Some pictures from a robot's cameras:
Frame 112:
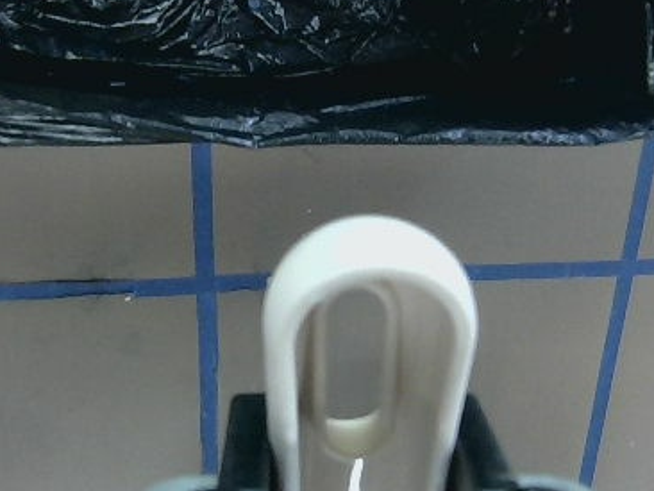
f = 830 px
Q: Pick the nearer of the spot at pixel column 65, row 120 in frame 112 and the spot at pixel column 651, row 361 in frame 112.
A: spot at pixel column 65, row 120 in frame 112
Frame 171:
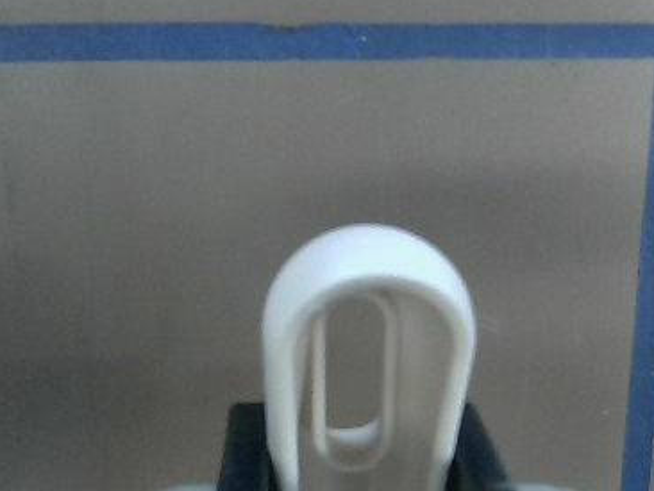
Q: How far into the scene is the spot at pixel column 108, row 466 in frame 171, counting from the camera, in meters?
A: 0.236
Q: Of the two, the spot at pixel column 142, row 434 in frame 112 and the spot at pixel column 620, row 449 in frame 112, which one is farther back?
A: spot at pixel column 620, row 449 in frame 112
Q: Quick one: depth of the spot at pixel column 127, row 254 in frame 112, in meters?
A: 0.414
